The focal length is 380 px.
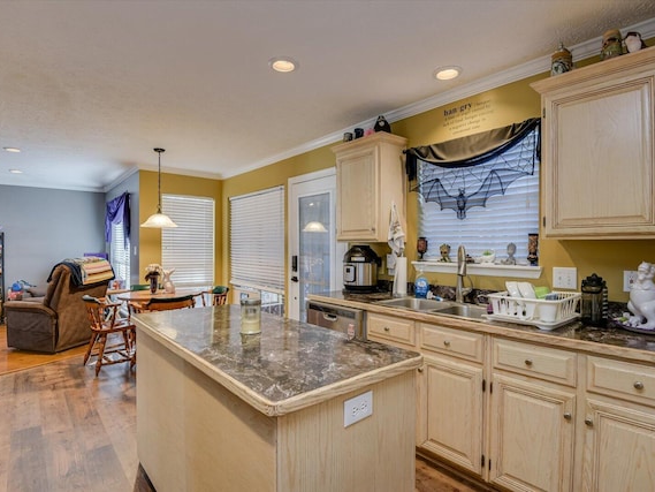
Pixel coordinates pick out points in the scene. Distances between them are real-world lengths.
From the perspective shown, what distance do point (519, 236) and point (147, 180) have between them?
4.85 metres

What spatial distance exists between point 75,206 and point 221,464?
785 centimetres

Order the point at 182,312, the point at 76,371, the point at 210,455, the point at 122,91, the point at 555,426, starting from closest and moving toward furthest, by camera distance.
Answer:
the point at 210,455
the point at 555,426
the point at 182,312
the point at 122,91
the point at 76,371

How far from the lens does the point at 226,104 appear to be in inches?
121

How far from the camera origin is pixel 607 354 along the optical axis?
1.60 m

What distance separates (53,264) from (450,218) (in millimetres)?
7720

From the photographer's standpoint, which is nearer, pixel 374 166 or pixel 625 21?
pixel 625 21

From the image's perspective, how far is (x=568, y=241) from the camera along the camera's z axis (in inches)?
88.4

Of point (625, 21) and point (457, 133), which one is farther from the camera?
point (457, 133)

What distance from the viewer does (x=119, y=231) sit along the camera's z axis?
6.56 meters

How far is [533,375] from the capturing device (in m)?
1.85

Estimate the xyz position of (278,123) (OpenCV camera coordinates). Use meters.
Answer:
(-0.47, -1.16, 3.56)

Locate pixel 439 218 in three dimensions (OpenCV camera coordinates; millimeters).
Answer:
(884, -219, 2990)

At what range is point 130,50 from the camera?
86.7 inches

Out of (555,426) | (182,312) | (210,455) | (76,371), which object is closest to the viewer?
(210,455)

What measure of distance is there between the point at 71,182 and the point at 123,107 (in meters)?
4.83

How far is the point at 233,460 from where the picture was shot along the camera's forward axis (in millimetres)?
1224

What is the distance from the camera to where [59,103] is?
3.00m

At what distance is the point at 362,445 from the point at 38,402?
11.0 feet

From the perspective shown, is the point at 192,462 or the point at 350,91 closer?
the point at 192,462

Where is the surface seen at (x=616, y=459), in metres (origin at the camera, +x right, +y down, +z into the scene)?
(1.21, 0.90, 1.59)

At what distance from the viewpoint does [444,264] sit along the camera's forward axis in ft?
9.36

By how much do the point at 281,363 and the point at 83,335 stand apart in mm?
4896
